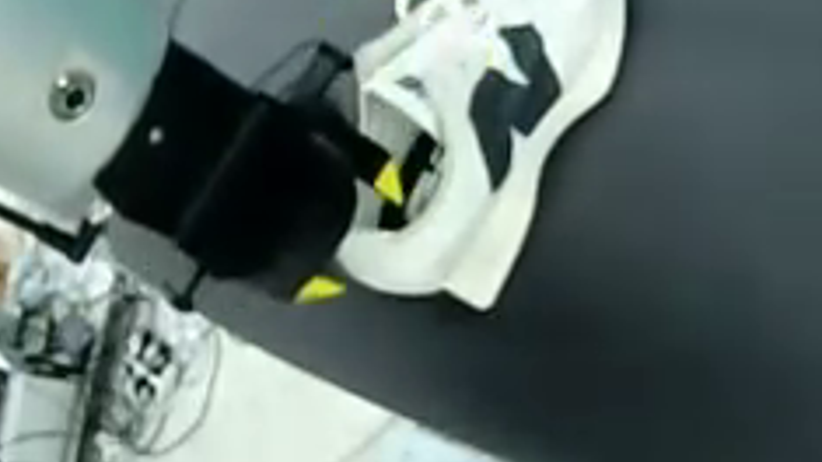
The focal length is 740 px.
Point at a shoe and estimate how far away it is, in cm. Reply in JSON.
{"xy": [505, 54], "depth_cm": 41.6}
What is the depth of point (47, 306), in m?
2.130
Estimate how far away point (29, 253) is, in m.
2.313
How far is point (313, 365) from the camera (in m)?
0.547
